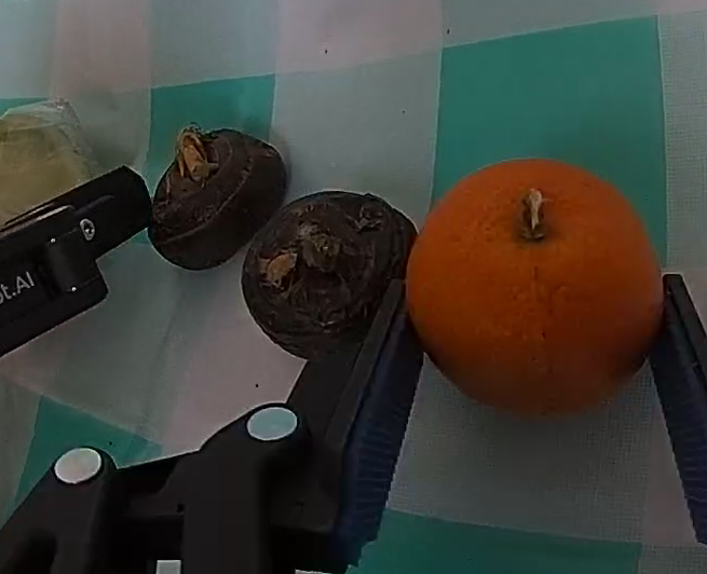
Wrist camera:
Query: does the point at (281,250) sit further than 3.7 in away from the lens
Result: Yes
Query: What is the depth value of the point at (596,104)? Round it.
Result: Roughly 5 in
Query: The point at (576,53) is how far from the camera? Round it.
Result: Roughly 5 in
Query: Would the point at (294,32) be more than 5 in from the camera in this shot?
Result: Yes
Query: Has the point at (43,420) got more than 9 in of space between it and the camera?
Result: No
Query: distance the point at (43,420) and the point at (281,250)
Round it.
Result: Roughly 4 in
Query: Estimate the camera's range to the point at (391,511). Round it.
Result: Roughly 5 in
